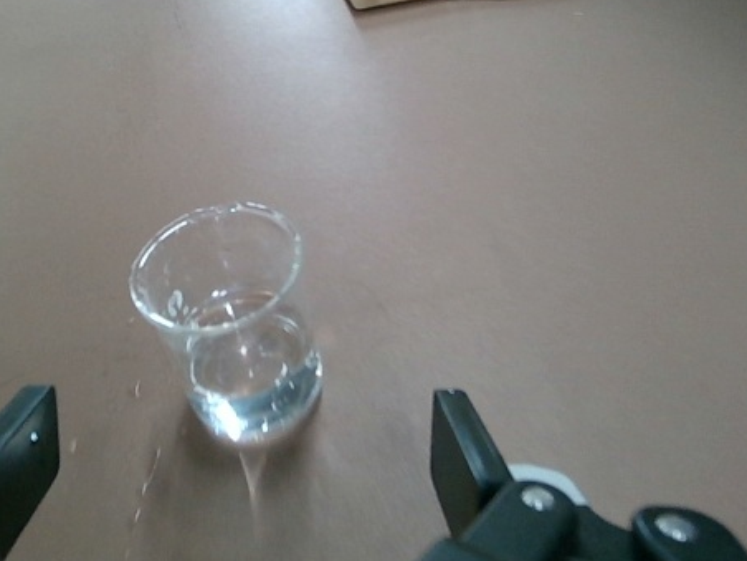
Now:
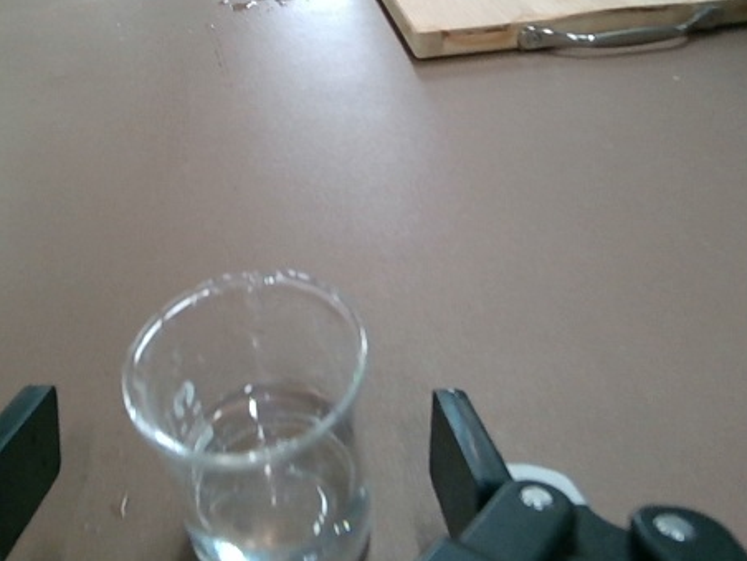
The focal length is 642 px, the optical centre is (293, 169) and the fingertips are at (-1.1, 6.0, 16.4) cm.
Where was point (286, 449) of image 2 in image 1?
[248, 319]
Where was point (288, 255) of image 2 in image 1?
[249, 194]
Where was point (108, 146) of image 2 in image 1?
[85, 111]
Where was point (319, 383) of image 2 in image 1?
[275, 285]
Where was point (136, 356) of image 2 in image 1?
[138, 269]
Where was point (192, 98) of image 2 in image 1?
[157, 60]
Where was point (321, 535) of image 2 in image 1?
[281, 386]
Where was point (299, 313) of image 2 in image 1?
[255, 233]
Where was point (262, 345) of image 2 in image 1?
[231, 264]
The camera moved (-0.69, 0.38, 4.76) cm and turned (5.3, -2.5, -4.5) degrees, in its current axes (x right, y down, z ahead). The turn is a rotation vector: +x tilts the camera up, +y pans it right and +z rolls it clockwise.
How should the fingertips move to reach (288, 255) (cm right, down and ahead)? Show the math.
Match in image 1: (249, 194)
Lens distortion: small
With the camera's turn undone = (249, 194) rotated by (-5.3, 2.5, 4.5) degrees = (273, 251)
Parallax in x = 273 - 288 = -15 px
Pixels from centre = 273 - 293 = -20 px
Depth = (focal length * move right - pixels from centre * move ahead) / parallax = (642 * (-0.69) - (-20) * 4.76) / (-15) = (-442.98 - (-95.2)) / (-15) = -347.78 / (-15) = 23.2 cm
Right of the camera = (x - centre x) * depth / focal length = (288 - 293) * 23.2 / 642 = -0.2 cm
Down from the camera = (y - centre y) * depth / focal length = (255 - 169) * 23.2 / 642 = 3.1 cm
Offset = (right, down, depth) - fingertips = (-0.2, 3.1, 23.2) - (-1.1, 6.0, 16.4) = (0.9, -2.9, 6.8) cm
Would closing now pinch that exact spot? no
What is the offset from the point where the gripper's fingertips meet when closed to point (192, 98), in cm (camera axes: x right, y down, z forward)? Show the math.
Match in image 1: (157, 60)
Lens distortion: small
With the camera's turn undone = (157, 60) rotated by (-5.3, 2.5, 4.5) degrees = (194, 112)
Parallax in y = 112 - 98 = 14 px
Pixels from centre = 112 - 169 = -57 px
Depth = (focal length * move down - pixels from centre * move ahead) / parallax = (642 * 0.38 - (-57) * 4.76) / 14 = (243.96 - (-271.32)) / 14 = 515.28 / 14 = 36.8 cm
Right of the camera = (x - centre x) * depth / focal length = (192 - 293) * 36.8 / 642 = -5.8 cm
Down from the camera = (y - centre y) * depth / focal length = (98 - 169) * 36.8 / 642 = -4.1 cm
Offset = (right, down, depth) - fingertips = (-5.8, -4.1, 36.8) - (-1.1, 6.0, 16.4) = (-4.7, -10.1, 20.4) cm
Would closing now pinch that exact spot? no
